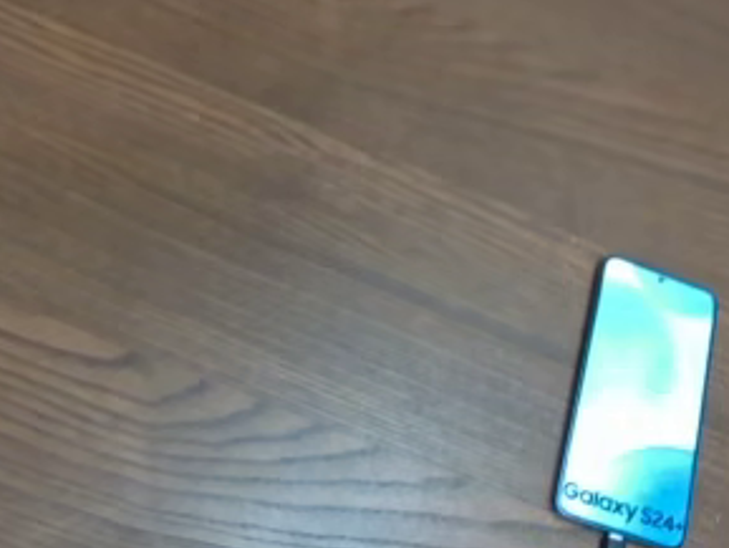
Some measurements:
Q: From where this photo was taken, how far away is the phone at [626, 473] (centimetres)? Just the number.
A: 44.0
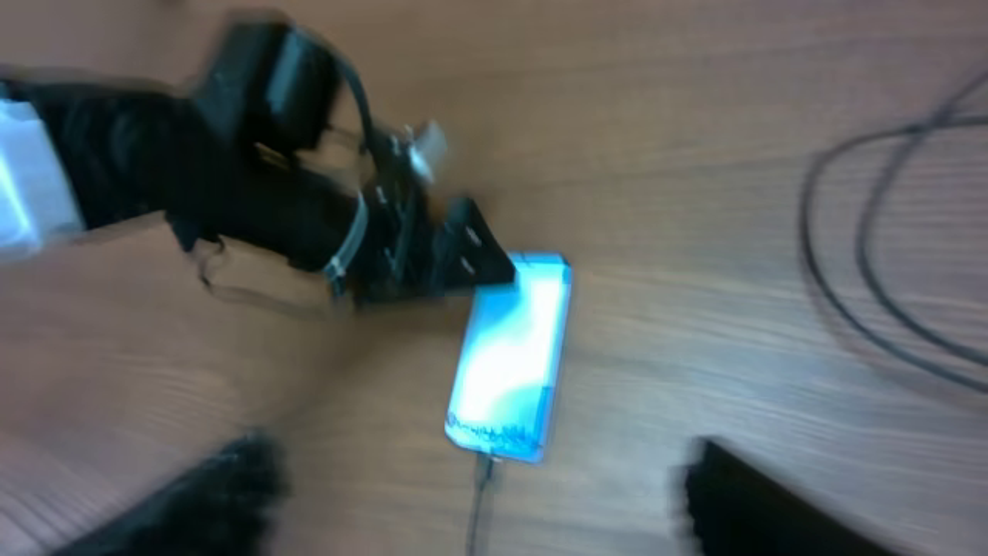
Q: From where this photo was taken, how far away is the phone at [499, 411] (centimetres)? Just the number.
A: 38.0
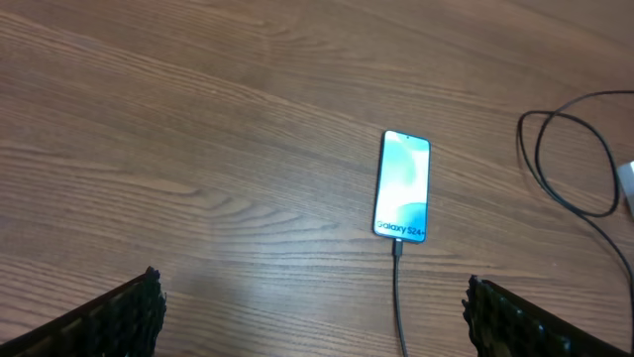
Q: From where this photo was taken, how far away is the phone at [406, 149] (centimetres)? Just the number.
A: 47.4
